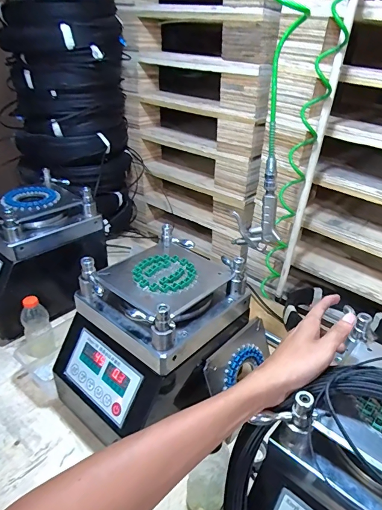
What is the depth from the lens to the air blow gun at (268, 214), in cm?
66.3
